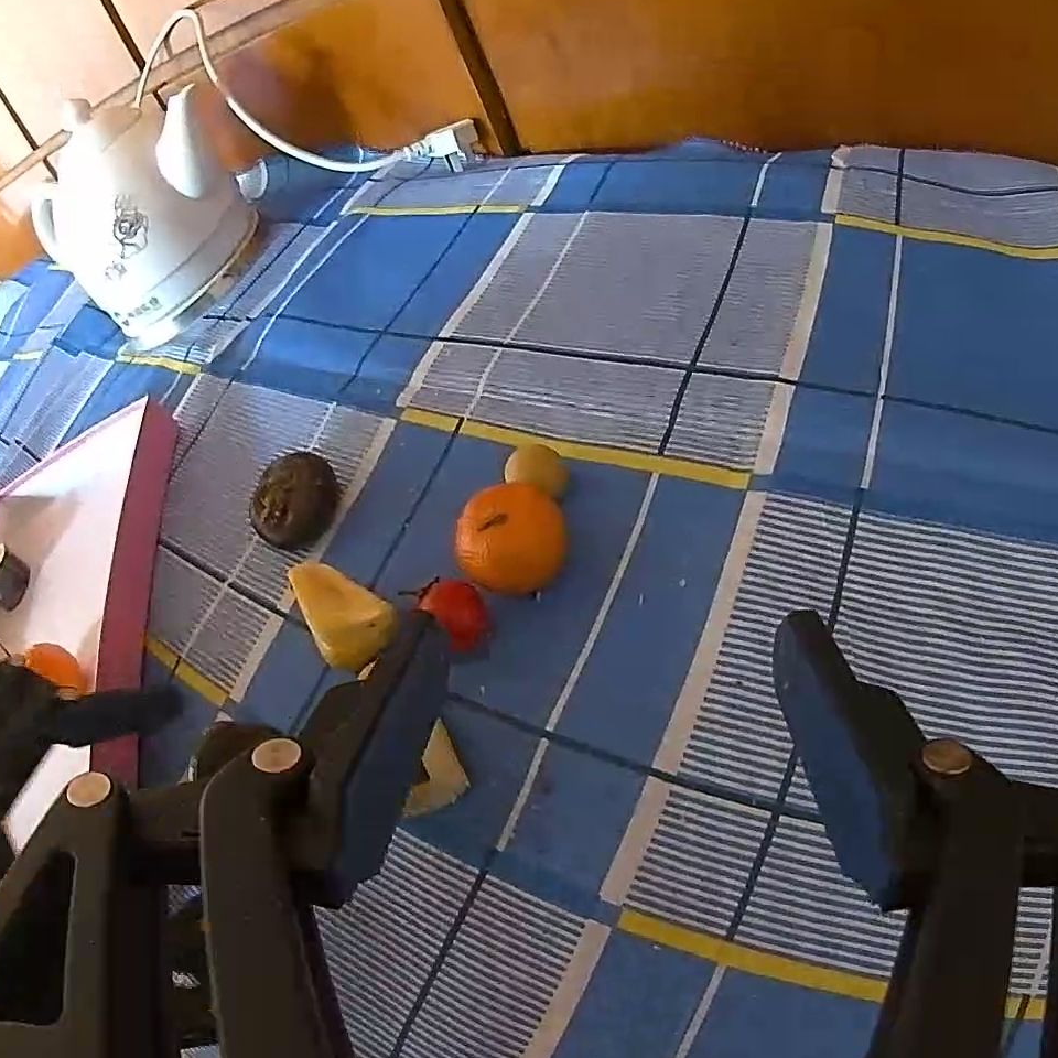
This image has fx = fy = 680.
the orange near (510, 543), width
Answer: Around 38mm.
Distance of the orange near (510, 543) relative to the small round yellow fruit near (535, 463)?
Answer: Around 41mm.
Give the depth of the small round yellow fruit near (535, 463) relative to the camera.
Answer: Around 253mm.
